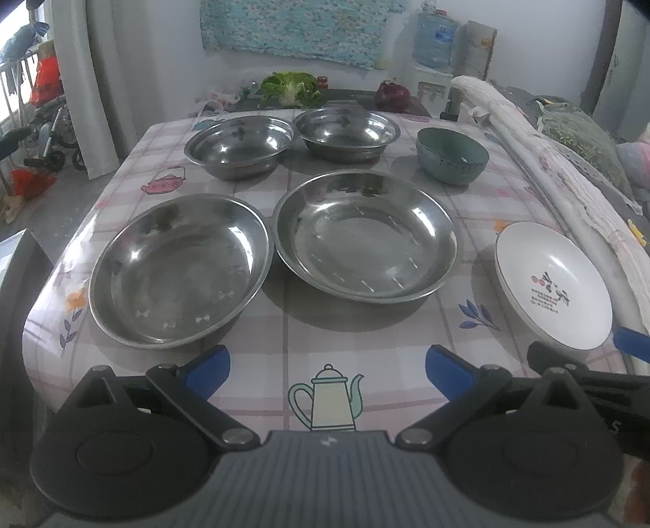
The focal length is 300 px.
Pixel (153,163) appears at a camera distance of 44.1 centimeters.
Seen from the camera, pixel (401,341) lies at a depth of 25.6 centimeters.
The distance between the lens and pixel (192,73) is 155.7 centimeters.
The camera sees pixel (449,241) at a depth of 30.2 centimeters.
